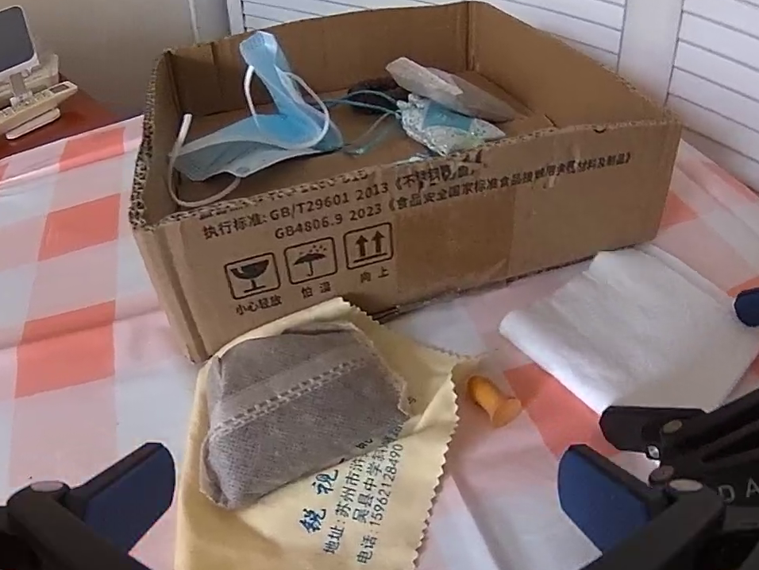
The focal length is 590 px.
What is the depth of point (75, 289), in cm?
30.7
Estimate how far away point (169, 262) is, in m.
0.22
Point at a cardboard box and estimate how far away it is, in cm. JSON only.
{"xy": [375, 229], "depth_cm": 23.8}
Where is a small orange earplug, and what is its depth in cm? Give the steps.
Pixel: (502, 408)
Opposite edges: (473, 375), (512, 420)
Apparent span = sqrt((512 - 473)^2 + (420 - 375)^2) = 60 px
True span ≈ 2.4 cm
Distance = focal length * true span / apparent span = 590 * 2.4 / 60 = 23.6 cm
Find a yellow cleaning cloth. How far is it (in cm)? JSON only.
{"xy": [335, 540], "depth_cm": 19.8}
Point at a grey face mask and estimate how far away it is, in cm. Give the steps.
Pixel: (295, 401)
Opposite edges: (204, 442), (383, 361)
Apparent span = sqrt((383 - 204)^2 + (442 - 361)^2) = 196 px
True span ≈ 7.8 cm
Distance = focal length * true span / apparent span = 590 * 7.8 / 196 = 23.5 cm
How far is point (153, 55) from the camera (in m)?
0.95
